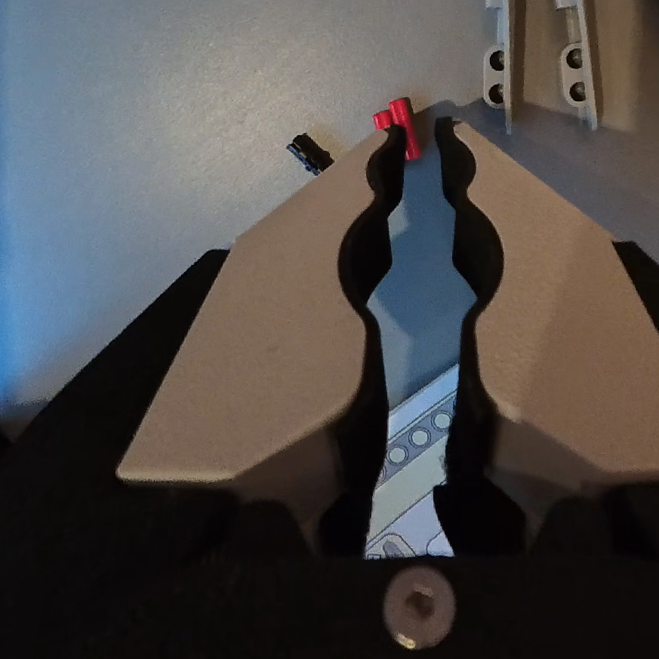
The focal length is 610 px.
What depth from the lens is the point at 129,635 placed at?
0.059 m

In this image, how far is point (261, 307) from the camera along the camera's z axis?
3.51 inches

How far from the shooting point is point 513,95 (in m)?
0.141

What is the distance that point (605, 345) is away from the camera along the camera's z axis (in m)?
0.077

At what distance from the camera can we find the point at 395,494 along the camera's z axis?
0.631ft

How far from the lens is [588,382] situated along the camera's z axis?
0.073m

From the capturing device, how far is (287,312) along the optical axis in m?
0.087

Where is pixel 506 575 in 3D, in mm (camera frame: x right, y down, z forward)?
(16, 20, 57)

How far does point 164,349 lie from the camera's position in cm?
8.6

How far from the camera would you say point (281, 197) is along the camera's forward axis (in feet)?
0.546
